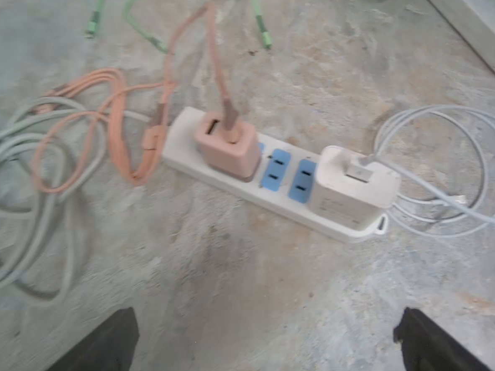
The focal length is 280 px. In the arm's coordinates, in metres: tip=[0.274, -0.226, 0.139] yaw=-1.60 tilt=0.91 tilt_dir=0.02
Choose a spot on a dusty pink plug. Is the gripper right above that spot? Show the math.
Dusty pink plug: at (227, 151)
Spot straight below the gripper: (280, 307)
Error right in the picture ≈ -0.032 m
Error up in the picture ≈ 0.088 m
Picture right, in the arm's axes = (cos(yaw), sin(yaw)) = (cos(-1.60), sin(-1.60)) = (-0.029, -1.000)
Picture up, in the arm's axes = (-sin(yaw), cos(yaw)) = (1.000, -0.029)
Move = error right · picture right + error up · picture up = -0.032 · (-0.029, -1.000) + 0.088 · (1.000, -0.029) = (0.089, 0.029) m
New position = tip + move = (0.274, -0.226) + (0.089, 0.029) = (0.363, -0.197) m
Length of the move = √(0.089² + 0.029²) = 0.094 m
Lined up (within 0.02 m)? 0.094 ≥ 0.02, so no
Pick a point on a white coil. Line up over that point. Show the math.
White coil: at (457, 174)
Spot straight below the gripper: (280, 307)
Error right in the picture ≈ 0.154 m
Error up in the picture ≈ 0.097 m
Picture right, in the arm's axes = (cos(yaw), sin(yaw)) = (cos(-1.60), sin(-1.60)) = (-0.029, -1.000)
Picture up, in the arm's axes = (-sin(yaw), cos(yaw)) = (1.000, -0.029)
Move = error right · picture right + error up · picture up = 0.154 · (-0.029, -1.000) + 0.097 · (1.000, -0.029) = (0.093, -0.157) m
New position = tip + move = (0.274, -0.226) + (0.093, -0.157) = (0.367, -0.383) m
Length of the move = √(0.093² + (-0.157)²) = 0.182 m
Lined up already (within 0.02 m)? 0.182 ≥ 0.02, so no
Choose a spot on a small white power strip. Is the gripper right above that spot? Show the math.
Small white power strip: at (184, 156)
Spot straight below the gripper: (280, 307)
Error right in the picture ≈ -0.080 m
Error up in the picture ≈ 0.110 m
Picture right, in the arm's axes = (cos(yaw), sin(yaw)) = (cos(-1.60), sin(-1.60)) = (-0.029, -1.000)
Picture up, in the arm's axes = (-sin(yaw), cos(yaw)) = (1.000, -0.029)
Move = error right · picture right + error up · picture up = -0.080 · (-0.029, -1.000) + 0.110 · (1.000, -0.029) = (0.112, 0.077) m
New position = tip + move = (0.274, -0.226) + (0.112, 0.077) = (0.386, -0.149) m
Length of the move = √(0.112² + 0.077²) = 0.136 m
Lined up (within 0.02 m)? 0.136 ≥ 0.02, so no
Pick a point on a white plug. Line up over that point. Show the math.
White plug: at (353, 186)
Spot straight below the gripper: (280, 307)
Error right in the picture ≈ 0.045 m
Error up in the picture ≈ 0.060 m
Picture right, in the arm's axes = (cos(yaw), sin(yaw)) = (cos(-1.60), sin(-1.60)) = (-0.029, -1.000)
Picture up, in the arm's axes = (-sin(yaw), cos(yaw)) = (1.000, -0.029)
Move = error right · picture right + error up · picture up = 0.045 · (-0.029, -1.000) + 0.060 · (1.000, -0.029) = (0.059, -0.047) m
New position = tip + move = (0.274, -0.226) + (0.059, -0.047) = (0.333, -0.273) m
Length of the move = √(0.059² + (-0.047)²) = 0.075 m
Lined up already (within 0.02 m)? 0.075 ≥ 0.02, so no
